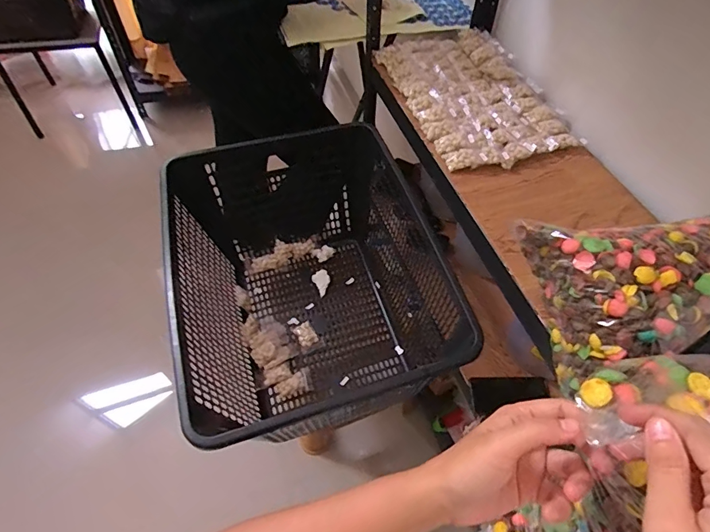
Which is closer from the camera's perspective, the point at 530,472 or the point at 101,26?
the point at 530,472

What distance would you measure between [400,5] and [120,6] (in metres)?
1.68

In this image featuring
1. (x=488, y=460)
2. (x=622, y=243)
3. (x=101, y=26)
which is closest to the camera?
(x=488, y=460)

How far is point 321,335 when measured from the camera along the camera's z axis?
0.96 m

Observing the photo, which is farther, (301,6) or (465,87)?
(301,6)

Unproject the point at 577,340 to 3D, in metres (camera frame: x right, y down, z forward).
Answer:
(0.247, 0.084, 0.455)

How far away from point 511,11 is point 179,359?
3.223 ft

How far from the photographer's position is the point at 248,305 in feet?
3.31

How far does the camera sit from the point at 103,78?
2283mm

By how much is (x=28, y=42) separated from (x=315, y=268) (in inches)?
73.86

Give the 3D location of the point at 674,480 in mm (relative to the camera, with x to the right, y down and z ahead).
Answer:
(145, 97, 181)

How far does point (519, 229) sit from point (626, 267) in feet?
0.40

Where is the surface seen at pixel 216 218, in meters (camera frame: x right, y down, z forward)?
(-0.305, -0.107, 0.986)

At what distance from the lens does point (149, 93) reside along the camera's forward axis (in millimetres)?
2218

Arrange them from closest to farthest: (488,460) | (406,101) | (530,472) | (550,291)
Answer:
(488,460) < (530,472) < (550,291) < (406,101)

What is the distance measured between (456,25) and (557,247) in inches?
32.31

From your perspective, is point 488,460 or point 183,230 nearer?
point 488,460

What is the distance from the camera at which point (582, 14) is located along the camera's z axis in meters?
0.80

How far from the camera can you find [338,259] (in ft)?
3.54

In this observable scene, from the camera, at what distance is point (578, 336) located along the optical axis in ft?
1.48

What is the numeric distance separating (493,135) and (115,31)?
199.6 centimetres

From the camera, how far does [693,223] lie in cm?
48.6

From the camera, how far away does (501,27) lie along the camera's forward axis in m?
0.97
